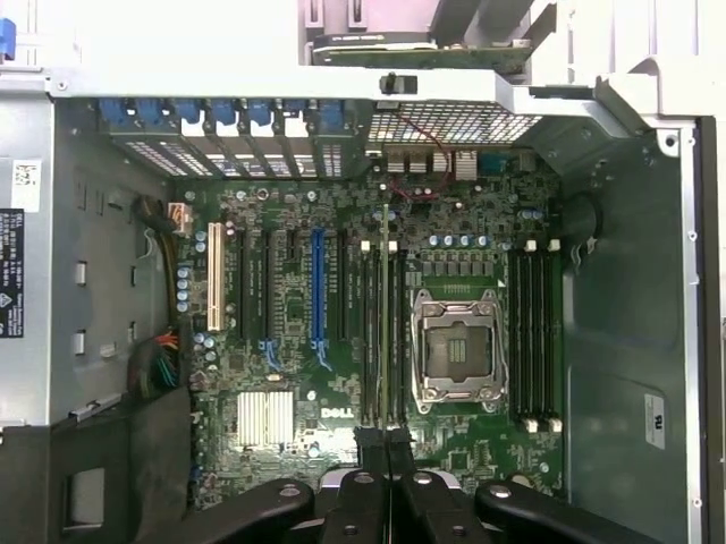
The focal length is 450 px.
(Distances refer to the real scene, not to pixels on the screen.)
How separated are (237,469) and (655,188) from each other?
0.360 metres

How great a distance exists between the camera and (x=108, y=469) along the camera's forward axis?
0.238 m

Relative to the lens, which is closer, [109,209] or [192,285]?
[109,209]

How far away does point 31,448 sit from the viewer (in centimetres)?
21.5

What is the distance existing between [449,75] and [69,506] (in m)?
0.297

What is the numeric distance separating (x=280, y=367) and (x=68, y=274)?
0.176 m

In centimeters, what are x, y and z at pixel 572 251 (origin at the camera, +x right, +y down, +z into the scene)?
(17.2, -2.1, 36.3)

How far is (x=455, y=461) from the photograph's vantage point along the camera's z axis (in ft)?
1.216

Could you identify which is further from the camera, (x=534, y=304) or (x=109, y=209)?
(x=534, y=304)

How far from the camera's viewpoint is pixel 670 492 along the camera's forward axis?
24.5 centimetres

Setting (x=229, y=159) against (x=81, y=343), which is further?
(x=229, y=159)

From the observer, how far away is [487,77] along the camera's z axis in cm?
22.7

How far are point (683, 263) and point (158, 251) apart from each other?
0.347 metres

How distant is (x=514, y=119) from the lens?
293 mm

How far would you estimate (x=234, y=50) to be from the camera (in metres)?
0.391

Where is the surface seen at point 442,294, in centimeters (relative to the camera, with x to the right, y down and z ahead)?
(6.7, 1.4, 37.3)

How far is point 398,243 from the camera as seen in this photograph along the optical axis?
0.354 meters

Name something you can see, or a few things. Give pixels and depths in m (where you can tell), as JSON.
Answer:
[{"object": "ram", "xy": [383, 329]}, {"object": "silver CPU socket", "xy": [457, 351], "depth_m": 0.370}]
